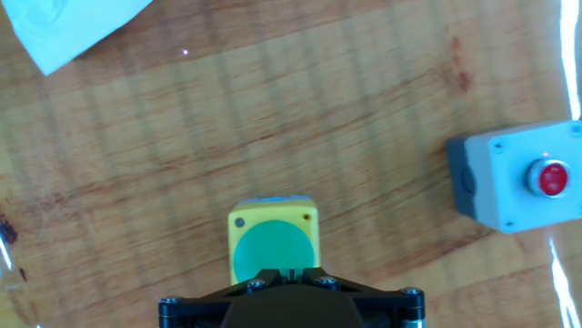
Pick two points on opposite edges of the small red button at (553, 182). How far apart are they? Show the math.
Actual span: about 2.2 cm
Edges: (553, 164), (553, 195)
Apparent span = 195 - 164 = 31 px
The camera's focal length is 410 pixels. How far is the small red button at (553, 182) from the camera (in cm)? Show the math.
Distance from the camera = focal length * actual span / apparent span = 410 * 2.2 / 31 = 29.1 cm
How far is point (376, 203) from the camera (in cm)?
39.2
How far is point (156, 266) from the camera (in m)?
0.390
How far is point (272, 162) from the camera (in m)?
0.385
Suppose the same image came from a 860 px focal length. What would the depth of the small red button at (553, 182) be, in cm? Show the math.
Distance from the camera = focal length * actual span / apparent span = 860 * 2.2 / 31 = 61.0 cm
